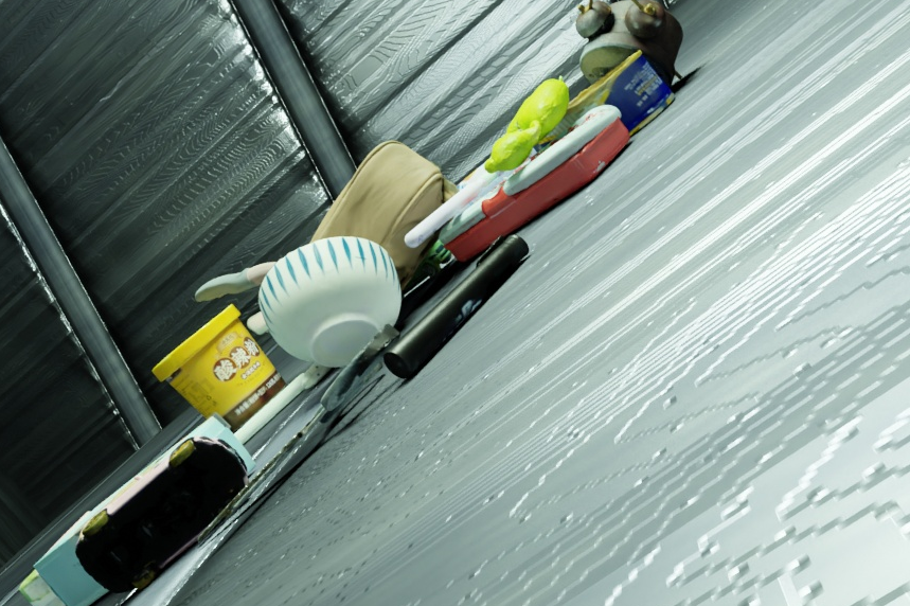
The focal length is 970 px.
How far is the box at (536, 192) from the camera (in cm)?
80.7
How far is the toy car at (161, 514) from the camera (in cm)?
61.5
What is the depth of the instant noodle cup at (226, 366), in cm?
112.0
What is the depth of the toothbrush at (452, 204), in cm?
84.6
